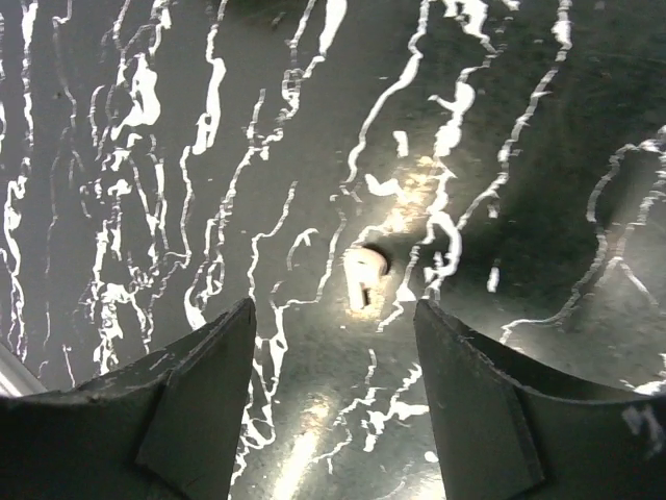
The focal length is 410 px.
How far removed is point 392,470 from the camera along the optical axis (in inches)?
8.30

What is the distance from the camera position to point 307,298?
0.215 metres

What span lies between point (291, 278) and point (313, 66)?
105mm

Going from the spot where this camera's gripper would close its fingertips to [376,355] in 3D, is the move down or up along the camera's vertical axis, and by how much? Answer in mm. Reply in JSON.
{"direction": "down", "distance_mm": 31}

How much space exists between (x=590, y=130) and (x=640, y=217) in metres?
0.035

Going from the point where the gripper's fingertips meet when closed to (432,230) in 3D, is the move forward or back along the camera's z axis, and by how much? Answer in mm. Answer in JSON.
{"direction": "forward", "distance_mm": 27}

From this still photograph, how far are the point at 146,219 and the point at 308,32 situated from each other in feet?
0.514

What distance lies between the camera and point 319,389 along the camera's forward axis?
223mm

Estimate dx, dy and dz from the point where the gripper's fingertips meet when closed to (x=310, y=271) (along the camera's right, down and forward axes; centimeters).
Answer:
(-1.2, -1.1, 6.1)

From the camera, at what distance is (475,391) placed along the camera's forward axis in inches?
3.22

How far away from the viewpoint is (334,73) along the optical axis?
0.602 feet

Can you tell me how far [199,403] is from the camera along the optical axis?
90 millimetres

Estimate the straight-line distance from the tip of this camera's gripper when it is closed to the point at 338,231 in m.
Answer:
0.058

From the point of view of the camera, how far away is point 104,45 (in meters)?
0.251

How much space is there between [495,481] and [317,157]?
15.5 centimetres

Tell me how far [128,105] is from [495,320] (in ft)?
0.798

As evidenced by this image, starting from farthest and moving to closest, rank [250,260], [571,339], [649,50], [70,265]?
1. [70,265]
2. [250,260]
3. [571,339]
4. [649,50]

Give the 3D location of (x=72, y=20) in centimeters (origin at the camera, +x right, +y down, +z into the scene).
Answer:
(-17.1, -15.1, 26.0)

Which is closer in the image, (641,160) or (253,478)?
(641,160)

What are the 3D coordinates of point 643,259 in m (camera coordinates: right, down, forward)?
(0.109, 0.002, 0.143)

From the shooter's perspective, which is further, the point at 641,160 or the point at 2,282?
the point at 2,282

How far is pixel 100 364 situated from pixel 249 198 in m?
0.212

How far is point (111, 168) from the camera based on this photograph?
10.61 inches

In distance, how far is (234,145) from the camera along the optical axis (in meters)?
0.218

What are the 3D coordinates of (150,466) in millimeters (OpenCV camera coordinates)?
(-31, 35, 67)

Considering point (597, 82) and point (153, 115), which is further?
point (153, 115)

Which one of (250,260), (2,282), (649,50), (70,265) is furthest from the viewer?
(2,282)
